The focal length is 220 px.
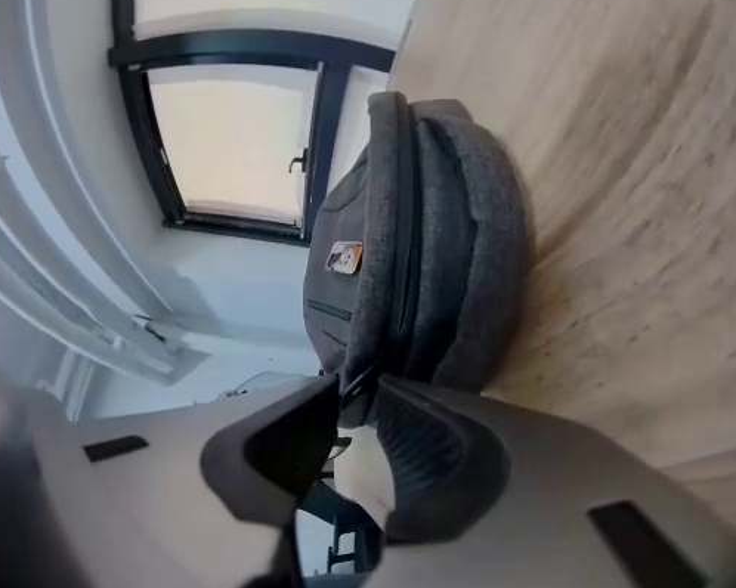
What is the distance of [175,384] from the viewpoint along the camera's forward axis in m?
1.425

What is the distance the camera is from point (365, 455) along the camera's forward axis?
26.8 cm

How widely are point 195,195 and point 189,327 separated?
94.3cm

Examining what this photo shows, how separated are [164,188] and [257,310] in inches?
34.33

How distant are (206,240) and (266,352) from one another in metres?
0.828

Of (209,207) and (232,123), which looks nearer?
(232,123)

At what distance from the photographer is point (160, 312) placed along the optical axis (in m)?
1.258

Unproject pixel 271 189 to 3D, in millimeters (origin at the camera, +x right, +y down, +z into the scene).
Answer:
(-473, -500, 954)

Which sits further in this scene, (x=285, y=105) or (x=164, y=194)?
(x=164, y=194)

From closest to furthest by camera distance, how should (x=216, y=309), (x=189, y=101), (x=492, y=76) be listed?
1. (x=492, y=76)
2. (x=189, y=101)
3. (x=216, y=309)

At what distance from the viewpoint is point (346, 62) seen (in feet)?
1.531

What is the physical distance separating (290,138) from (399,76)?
646 millimetres

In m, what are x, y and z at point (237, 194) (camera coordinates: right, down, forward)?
(-0.662, -0.490, 0.950)

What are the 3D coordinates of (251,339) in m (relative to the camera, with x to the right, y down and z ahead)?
(-0.814, 0.332, 1.469)

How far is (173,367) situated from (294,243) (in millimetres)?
1556

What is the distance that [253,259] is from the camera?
41.17 inches

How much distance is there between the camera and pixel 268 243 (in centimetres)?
111.2

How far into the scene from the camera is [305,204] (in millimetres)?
986

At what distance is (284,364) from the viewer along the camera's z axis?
1685 millimetres

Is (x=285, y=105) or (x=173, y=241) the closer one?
(x=285, y=105)

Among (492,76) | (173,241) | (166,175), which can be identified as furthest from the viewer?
(173,241)

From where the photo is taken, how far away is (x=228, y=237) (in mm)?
1058

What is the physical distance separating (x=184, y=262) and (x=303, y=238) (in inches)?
25.39
